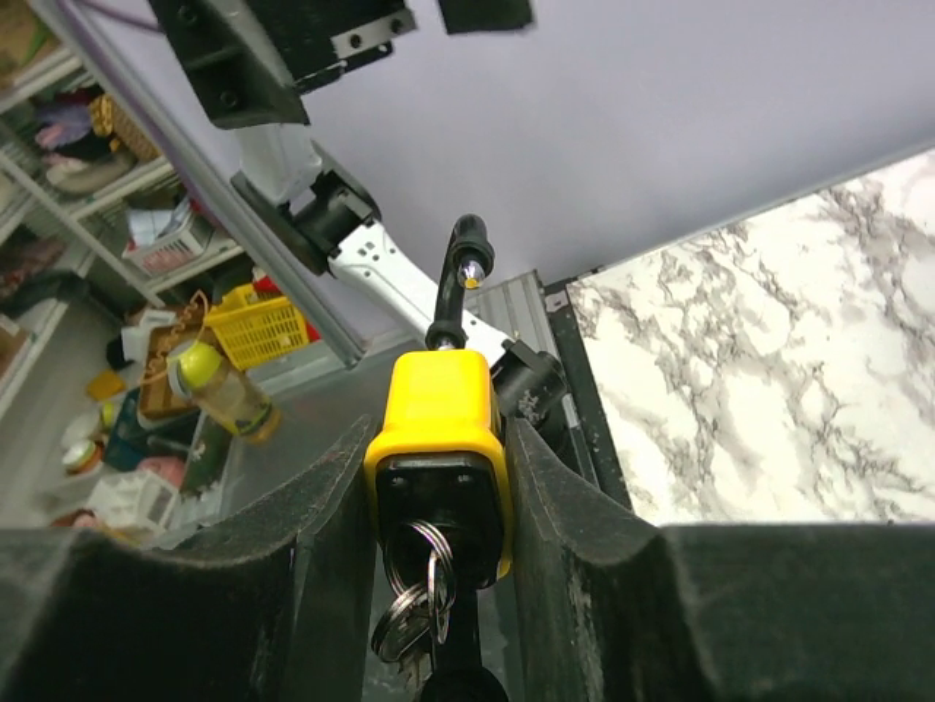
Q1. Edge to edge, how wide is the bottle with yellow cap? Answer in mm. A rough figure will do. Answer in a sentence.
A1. From the image, the width of the bottle with yellow cap is estimated at 66 mm.

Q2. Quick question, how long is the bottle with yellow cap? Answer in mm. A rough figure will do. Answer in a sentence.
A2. At full length, the bottle with yellow cap measures close to 178 mm.

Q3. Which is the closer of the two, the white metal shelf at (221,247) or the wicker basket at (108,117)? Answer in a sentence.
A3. In this photo, of the white metal shelf at (221,247) and the wicker basket at (108,117), the one closer to the camera is the wicker basket.

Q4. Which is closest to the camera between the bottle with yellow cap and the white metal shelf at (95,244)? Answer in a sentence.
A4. Between the bottle with yellow cap and the white metal shelf at (95,244), the one closer to the camera is the bottle with yellow cap.

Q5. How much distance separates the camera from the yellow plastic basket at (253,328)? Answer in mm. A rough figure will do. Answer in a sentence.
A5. The picture puts the yellow plastic basket at (253,328) at a depth of 1877 mm.

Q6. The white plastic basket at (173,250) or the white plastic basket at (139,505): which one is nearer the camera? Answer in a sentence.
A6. Depth-wise, of the white plastic basket at (173,250) and the white plastic basket at (139,505), the nearer is the white plastic basket at (139,505).

